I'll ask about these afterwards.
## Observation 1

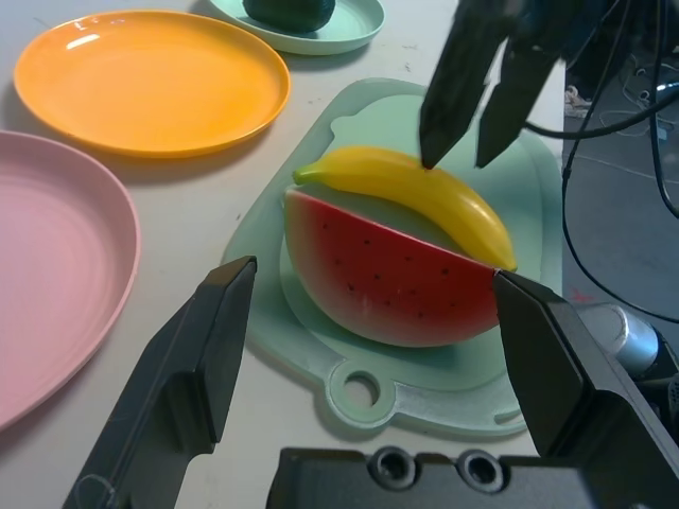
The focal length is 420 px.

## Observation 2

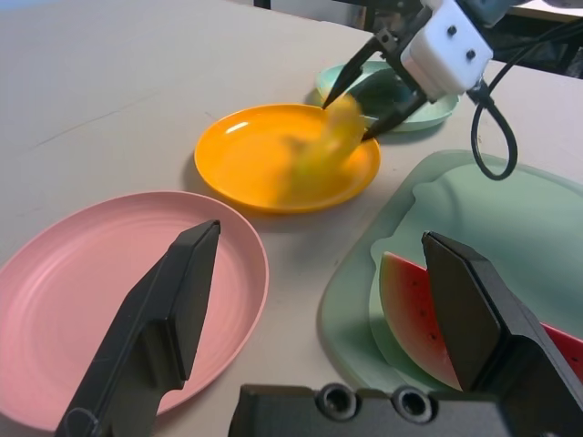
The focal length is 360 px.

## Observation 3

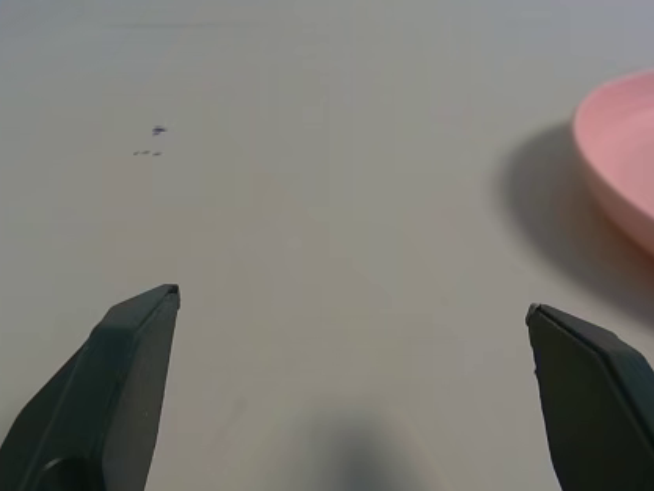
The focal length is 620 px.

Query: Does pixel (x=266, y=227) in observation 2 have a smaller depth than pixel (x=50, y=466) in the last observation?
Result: no
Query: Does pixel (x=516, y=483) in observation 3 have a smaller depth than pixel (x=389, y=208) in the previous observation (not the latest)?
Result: yes
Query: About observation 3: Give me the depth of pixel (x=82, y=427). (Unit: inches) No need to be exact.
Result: ~3 inches
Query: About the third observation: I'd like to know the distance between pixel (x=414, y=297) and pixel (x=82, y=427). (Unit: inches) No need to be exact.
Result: ~6 inches
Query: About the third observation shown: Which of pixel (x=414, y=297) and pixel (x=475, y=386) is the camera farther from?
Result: pixel (x=414, y=297)
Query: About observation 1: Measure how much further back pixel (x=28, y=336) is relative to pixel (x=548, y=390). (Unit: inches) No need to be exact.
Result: ~4 inches
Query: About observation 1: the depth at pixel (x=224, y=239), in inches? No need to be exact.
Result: ~10 inches
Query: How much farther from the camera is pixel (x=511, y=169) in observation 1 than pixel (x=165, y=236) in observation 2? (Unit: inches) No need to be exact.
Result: 2 inches
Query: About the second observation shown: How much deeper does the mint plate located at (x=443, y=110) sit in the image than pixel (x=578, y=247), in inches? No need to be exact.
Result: ~7 inches
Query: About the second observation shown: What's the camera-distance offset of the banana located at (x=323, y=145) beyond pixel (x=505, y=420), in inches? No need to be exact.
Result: ~13 inches
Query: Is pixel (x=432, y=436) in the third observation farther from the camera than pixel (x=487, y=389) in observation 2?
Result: yes
